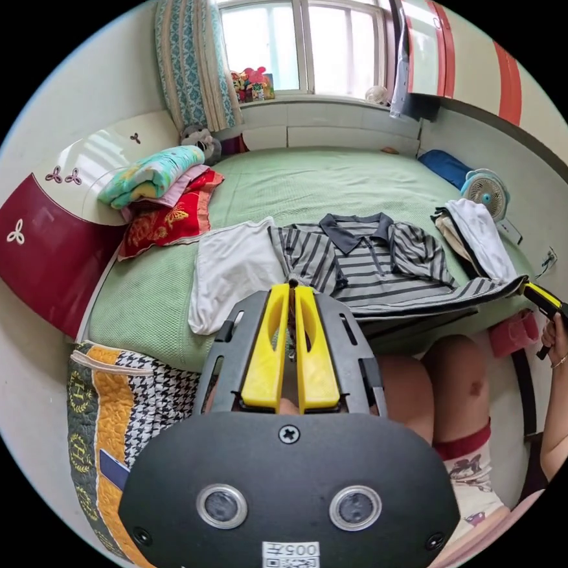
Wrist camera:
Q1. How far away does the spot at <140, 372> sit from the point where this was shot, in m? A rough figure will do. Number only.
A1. 0.33

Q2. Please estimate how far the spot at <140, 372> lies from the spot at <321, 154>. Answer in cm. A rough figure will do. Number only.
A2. 159

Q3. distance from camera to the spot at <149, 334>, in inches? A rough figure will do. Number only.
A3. 16

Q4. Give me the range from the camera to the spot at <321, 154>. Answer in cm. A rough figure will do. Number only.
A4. 117

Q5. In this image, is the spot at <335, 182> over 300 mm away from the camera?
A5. yes

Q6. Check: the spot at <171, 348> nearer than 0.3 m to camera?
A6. no

